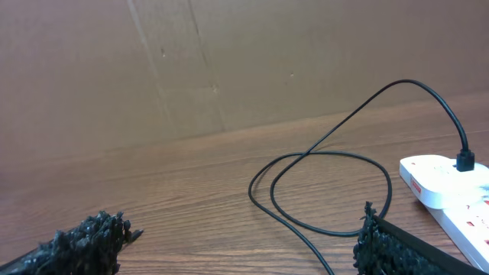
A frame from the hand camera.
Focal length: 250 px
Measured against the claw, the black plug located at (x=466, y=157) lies right.
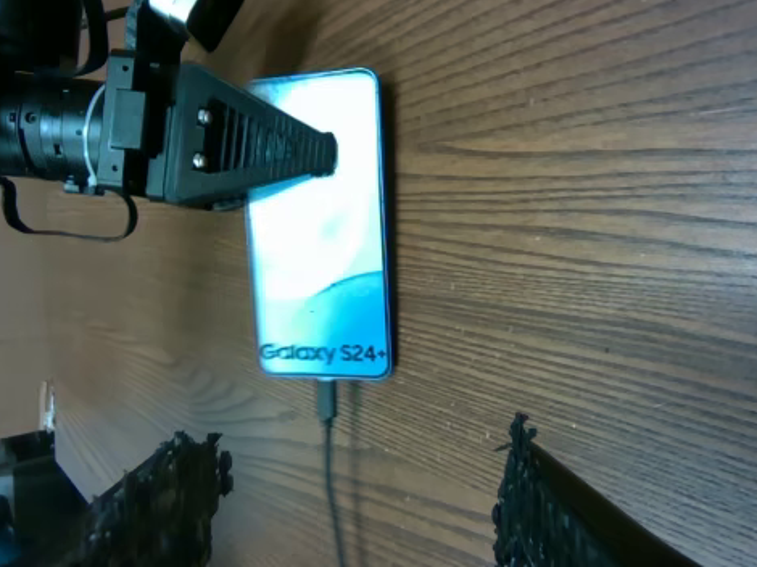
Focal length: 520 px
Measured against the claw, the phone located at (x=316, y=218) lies left.
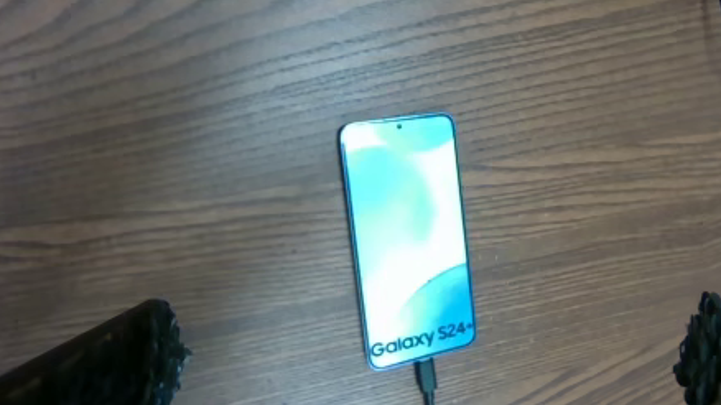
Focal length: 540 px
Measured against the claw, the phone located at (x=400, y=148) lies left.
